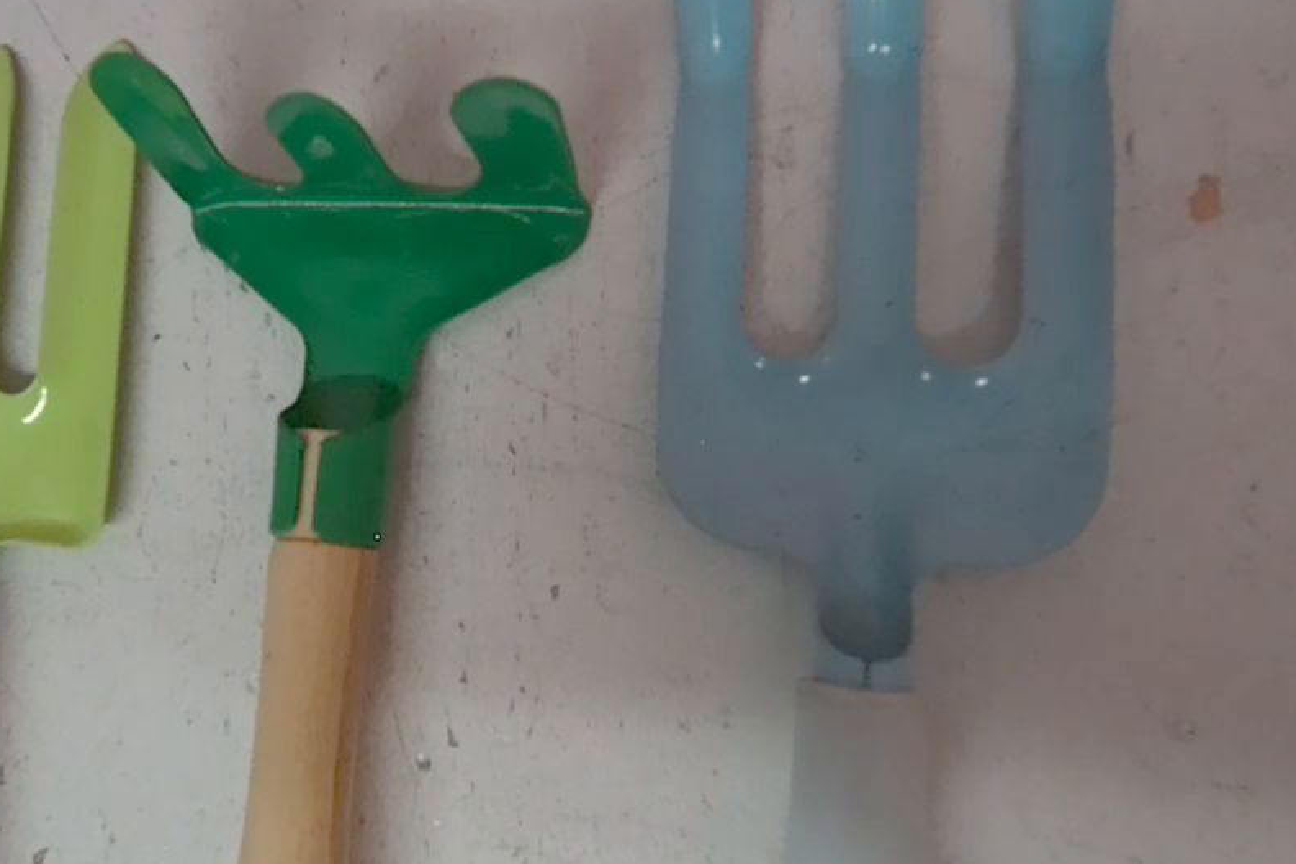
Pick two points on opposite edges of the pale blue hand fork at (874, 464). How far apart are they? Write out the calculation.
Real size ≈ 6.3 cm
Endpoints: (661, 461), (1104, 469)
Size in the image = √((1104 − 661)² + (469 − 461)²) = 443 px
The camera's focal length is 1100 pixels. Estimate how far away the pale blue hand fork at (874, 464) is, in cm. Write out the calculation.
Depth = focal length × real size ÷ size in the image = 1100 × 6.3 ÷ 443 = 15.6 cm
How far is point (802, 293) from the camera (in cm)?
17.7
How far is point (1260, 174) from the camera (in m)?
0.164
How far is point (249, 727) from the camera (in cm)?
19.3
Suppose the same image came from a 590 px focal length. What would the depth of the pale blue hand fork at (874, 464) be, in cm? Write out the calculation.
Depth = focal length × real size ÷ size in the image = 590 × 6.3 ÷ 443 = 8.4 cm
